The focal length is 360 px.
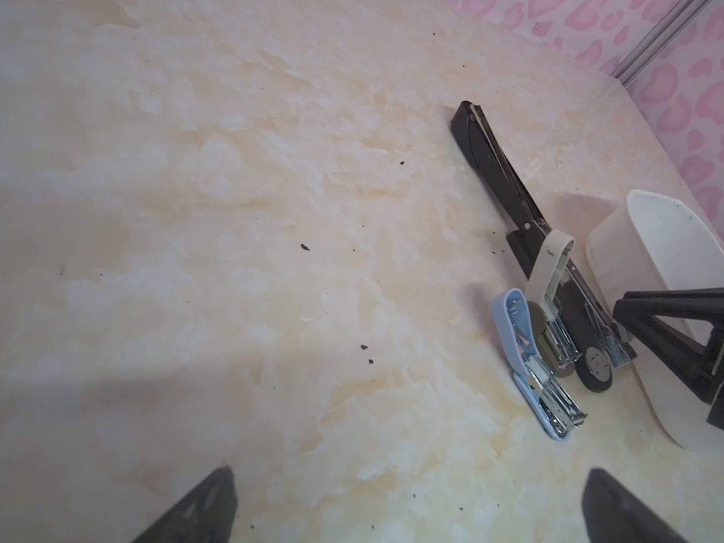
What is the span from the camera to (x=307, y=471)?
186 millimetres

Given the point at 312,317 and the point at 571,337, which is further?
the point at 571,337

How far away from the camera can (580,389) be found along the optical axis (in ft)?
0.915

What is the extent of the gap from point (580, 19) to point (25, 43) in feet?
2.528

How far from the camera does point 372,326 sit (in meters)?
0.238

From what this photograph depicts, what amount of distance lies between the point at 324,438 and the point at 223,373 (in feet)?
0.204

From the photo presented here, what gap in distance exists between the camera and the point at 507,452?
0.751 ft

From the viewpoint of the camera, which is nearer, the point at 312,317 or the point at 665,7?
the point at 312,317

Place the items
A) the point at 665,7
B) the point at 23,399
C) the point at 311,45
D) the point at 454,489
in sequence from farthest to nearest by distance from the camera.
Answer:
the point at 665,7
the point at 311,45
the point at 454,489
the point at 23,399

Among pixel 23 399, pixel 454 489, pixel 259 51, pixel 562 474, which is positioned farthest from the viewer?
pixel 259 51

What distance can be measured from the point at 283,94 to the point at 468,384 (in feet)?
0.852

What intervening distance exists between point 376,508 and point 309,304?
11.5 centimetres

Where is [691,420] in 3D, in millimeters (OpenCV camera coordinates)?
(278, 118, 266)

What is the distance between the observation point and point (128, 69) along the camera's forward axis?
0.265 metres

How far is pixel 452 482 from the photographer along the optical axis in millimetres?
208

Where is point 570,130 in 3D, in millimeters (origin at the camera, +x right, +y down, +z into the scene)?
(306, -194, 497)

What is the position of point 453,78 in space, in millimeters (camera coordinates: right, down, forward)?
(113, -219, 432)

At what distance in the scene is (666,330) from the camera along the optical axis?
23.7 cm

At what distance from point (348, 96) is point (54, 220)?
235mm

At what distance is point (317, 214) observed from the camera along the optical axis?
264mm

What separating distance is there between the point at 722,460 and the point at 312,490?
0.399m

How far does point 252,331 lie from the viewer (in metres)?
0.210
